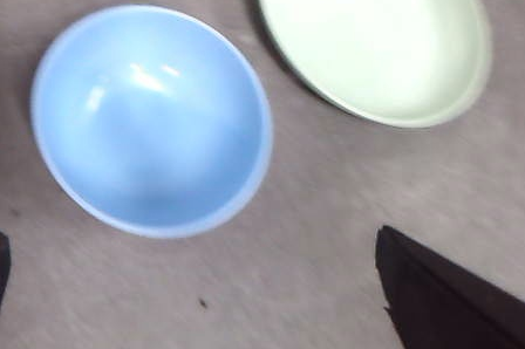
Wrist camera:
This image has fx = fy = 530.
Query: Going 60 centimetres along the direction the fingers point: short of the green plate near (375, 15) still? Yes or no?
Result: no
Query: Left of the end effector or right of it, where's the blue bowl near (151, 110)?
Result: left
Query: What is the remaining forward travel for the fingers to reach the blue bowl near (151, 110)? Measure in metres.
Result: 0.224 metres
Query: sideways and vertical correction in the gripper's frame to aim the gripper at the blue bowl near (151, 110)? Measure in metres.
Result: 0.030 metres to the left, 0.048 metres down
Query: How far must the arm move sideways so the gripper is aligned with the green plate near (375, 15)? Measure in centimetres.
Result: 14.8 centimetres to the right
